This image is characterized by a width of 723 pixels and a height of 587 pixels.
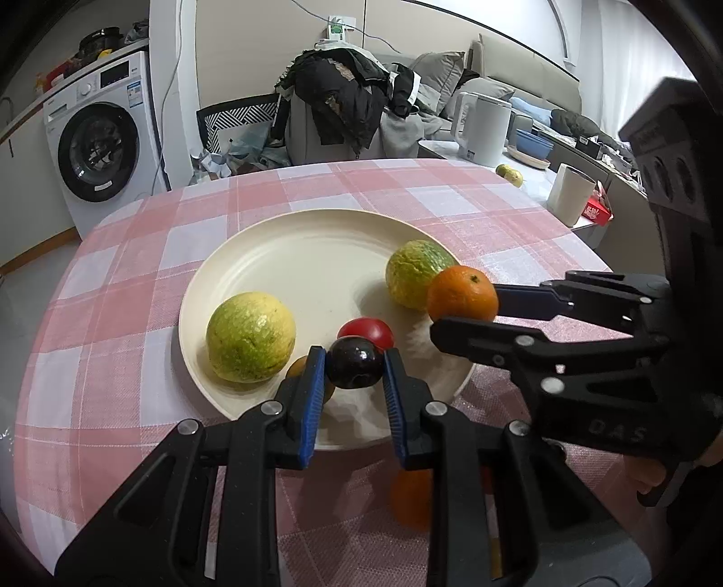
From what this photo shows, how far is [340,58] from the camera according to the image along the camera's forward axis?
2.690ft

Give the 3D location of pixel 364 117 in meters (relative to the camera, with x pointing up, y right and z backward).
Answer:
(0.619, 0.042, -0.912)

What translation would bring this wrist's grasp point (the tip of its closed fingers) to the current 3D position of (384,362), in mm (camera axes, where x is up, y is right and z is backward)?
(0, 14, 13)

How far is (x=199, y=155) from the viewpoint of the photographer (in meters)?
1.105

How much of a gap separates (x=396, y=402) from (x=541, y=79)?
9.719 feet

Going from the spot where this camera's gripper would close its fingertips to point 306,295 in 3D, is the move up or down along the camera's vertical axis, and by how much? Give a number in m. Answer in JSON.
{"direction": "up", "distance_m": 0.026}

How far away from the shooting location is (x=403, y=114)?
1010 millimetres

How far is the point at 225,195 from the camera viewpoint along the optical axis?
0.317 m

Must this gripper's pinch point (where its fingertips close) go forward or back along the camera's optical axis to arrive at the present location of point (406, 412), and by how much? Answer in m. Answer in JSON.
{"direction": "back", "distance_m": 0.051}

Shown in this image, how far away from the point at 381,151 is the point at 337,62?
16.85 inches

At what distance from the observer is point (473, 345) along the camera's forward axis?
107 mm

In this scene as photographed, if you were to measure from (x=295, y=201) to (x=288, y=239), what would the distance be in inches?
3.73

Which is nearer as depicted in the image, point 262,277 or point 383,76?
point 262,277

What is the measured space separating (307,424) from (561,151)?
137.8cm

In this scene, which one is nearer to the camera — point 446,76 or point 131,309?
point 131,309

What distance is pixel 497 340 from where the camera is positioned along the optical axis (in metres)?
0.102

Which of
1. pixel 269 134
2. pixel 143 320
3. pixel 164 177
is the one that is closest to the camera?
pixel 143 320

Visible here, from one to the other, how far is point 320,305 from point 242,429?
127 mm

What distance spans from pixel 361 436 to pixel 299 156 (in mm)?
1244

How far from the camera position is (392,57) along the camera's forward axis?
133.3 cm

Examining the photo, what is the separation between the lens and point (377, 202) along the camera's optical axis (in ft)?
1.023

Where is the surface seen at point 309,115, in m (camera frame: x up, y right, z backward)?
(0.630, -0.167, -0.902)

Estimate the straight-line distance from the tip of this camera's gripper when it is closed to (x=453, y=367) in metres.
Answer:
0.063

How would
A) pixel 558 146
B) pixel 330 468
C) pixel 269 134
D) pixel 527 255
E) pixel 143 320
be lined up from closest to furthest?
pixel 330 468
pixel 143 320
pixel 527 255
pixel 558 146
pixel 269 134

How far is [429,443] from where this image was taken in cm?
6.9

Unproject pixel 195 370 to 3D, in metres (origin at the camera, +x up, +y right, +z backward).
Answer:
(-0.047, -0.084, -0.126)

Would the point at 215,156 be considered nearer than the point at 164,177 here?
No
